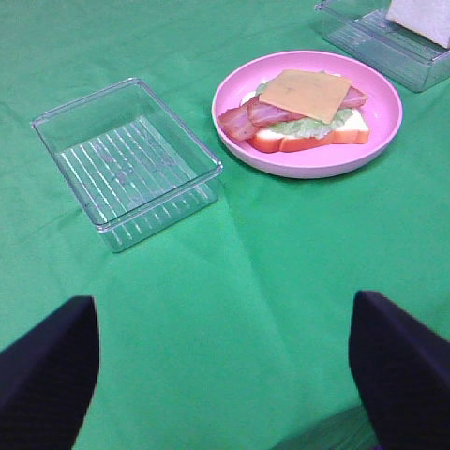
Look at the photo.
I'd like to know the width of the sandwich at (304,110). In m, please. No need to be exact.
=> 0.16
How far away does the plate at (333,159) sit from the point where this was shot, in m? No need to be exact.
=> 0.50
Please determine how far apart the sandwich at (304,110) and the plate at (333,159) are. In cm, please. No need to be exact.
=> 6
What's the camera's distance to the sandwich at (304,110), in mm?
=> 507
